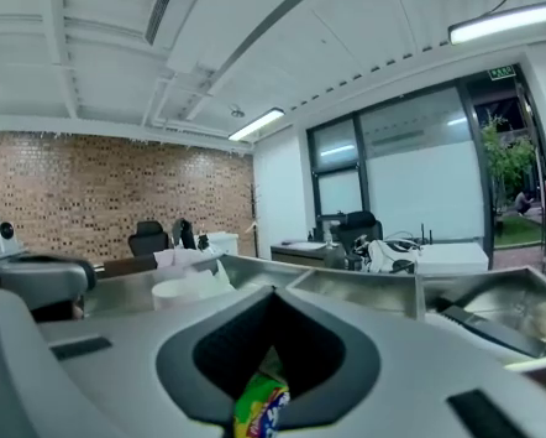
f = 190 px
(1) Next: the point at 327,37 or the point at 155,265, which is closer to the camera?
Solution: the point at 155,265
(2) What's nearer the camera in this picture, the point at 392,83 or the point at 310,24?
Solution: the point at 310,24
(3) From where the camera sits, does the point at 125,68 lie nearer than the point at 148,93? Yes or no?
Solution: yes
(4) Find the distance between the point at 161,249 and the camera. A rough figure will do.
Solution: 2.2 m
